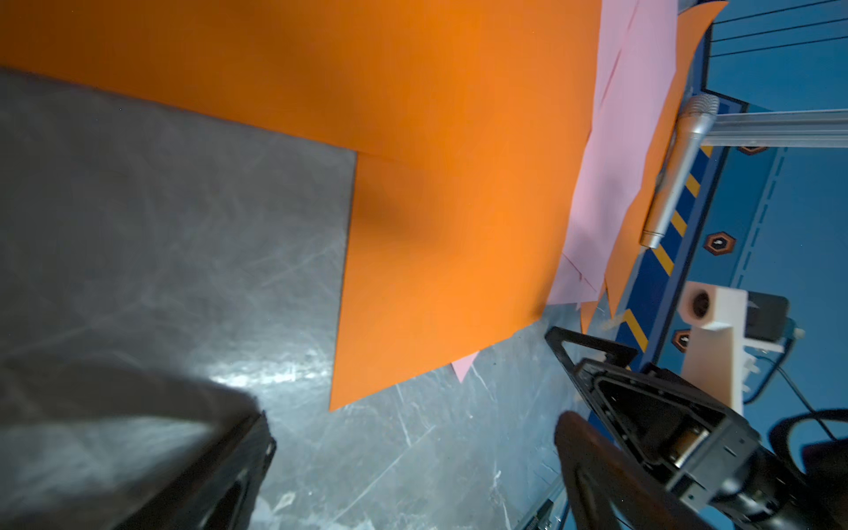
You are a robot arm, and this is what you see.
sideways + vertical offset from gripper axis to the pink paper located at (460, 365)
Right: 0.028 meters, then down: 0.047 meters.
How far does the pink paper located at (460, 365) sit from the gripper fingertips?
0.091 meters.
